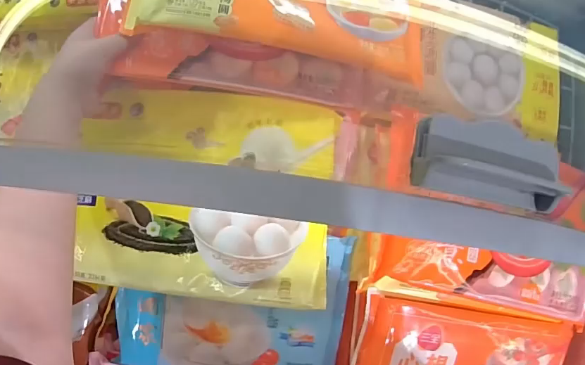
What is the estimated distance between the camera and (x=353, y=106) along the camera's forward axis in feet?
1.415

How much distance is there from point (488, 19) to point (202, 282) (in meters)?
0.414

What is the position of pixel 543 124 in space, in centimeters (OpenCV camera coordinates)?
(29.3, -7.6, 44.4)

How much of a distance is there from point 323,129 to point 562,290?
0.994ft

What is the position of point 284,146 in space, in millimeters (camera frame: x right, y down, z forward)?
(-7, -33, 406)

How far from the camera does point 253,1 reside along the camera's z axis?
35.4 centimetres

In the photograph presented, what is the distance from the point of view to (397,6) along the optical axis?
388 millimetres

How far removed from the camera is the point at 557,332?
0.399 m

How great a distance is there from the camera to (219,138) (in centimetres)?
40.4

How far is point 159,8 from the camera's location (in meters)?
0.337

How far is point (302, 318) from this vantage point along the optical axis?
0.438m

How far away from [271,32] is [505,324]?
0.364 meters

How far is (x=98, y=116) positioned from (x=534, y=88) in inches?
18.71

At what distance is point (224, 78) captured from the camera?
390mm

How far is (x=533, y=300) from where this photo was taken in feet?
1.224

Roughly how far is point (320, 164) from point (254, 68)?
10.8cm

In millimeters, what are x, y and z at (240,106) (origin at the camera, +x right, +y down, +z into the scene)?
(-49, -73, 413)
